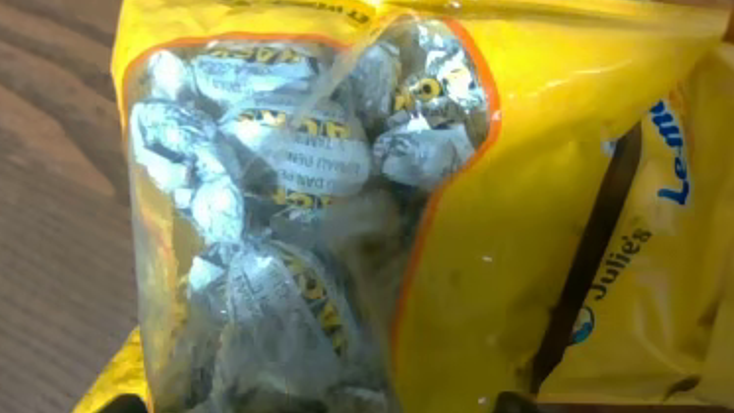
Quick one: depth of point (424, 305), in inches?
3.5 in

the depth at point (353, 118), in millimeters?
92 mm

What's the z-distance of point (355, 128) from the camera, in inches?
3.6 in

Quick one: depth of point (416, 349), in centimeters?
8.8 cm

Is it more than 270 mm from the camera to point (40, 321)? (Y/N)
N

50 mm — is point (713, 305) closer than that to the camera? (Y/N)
N

